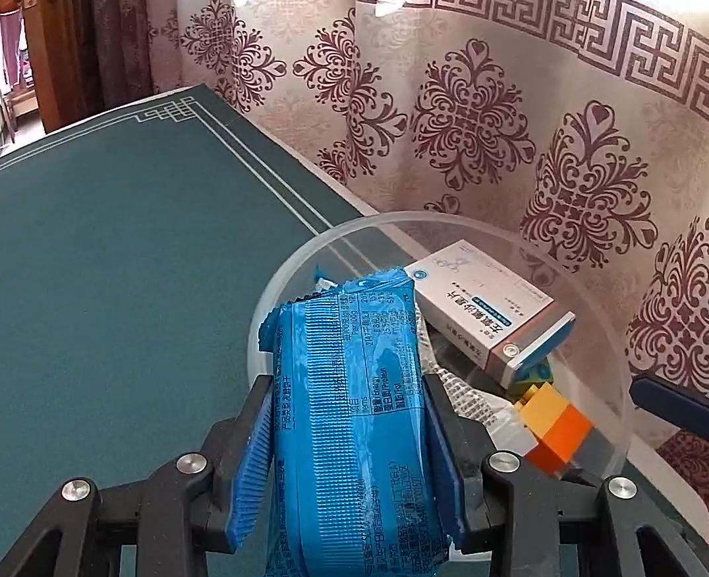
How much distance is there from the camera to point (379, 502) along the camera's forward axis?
0.091m

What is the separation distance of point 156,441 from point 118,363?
2.35 inches

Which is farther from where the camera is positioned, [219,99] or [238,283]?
[219,99]

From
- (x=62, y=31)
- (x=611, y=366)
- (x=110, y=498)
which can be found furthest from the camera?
(x=62, y=31)

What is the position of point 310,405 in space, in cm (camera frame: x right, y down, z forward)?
(-1.2, 3.1, 10.5)

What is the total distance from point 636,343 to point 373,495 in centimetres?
21.4

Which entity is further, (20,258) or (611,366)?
(20,258)

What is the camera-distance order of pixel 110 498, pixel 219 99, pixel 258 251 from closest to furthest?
pixel 110 498, pixel 258 251, pixel 219 99

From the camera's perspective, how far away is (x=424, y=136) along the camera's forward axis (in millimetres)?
353

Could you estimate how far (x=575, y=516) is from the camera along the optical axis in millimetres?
65

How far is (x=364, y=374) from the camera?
4.37 inches

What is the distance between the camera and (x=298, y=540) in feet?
0.282

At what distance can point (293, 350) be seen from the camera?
0.115m

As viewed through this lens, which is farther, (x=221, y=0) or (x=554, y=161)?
(x=221, y=0)

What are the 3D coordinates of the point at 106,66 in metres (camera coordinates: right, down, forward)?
(-0.615, -0.547, 0.759)

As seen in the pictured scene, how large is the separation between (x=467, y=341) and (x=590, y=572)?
16.7 cm

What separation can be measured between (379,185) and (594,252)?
184 millimetres

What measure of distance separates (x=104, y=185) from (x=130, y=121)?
0.151 meters

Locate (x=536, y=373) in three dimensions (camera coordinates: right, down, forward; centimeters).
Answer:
(10.9, 5.1, 22.2)

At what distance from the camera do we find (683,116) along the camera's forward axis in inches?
6.80

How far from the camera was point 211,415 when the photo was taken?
0.204 m

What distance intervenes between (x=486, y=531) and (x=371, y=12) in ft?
0.981

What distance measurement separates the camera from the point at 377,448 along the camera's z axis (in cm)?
9.8
